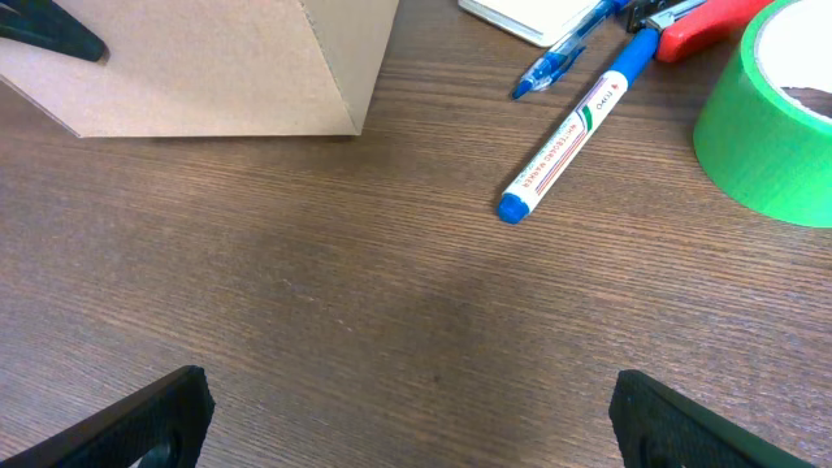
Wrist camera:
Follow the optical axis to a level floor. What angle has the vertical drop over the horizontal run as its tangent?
Approximately 59 degrees.
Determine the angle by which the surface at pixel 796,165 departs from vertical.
Approximately 0 degrees.
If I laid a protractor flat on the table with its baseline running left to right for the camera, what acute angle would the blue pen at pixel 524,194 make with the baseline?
Approximately 49 degrees.
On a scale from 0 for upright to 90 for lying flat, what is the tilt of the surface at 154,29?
Approximately 4 degrees.
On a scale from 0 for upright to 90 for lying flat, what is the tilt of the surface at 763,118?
Approximately 2 degrees.
